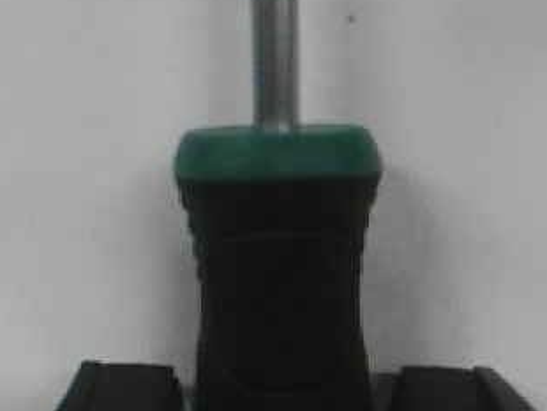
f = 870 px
<question>What's the z-distance of point (103, 50) from the camera?</question>
<answer>It's roughly 0.128 metres from the lens.</answer>
<question>Give the depth of point (73, 20) relative to the camera.</question>
<answer>Estimated at 0.128 metres.</answer>
<question>Would you say point (468, 122) or point (341, 306) is farther from the camera?</question>
<answer>point (468, 122)</answer>
<question>Point (55, 154) — depth?</question>
<answer>About 0.132 metres from the camera.</answer>
<question>So how far away from us is point (396, 83) in this picture?</question>
<answer>Around 0.124 metres.</answer>
<question>How far does the camera sit from point (147, 173)?</question>
<answer>About 0.130 metres from the camera.</answer>
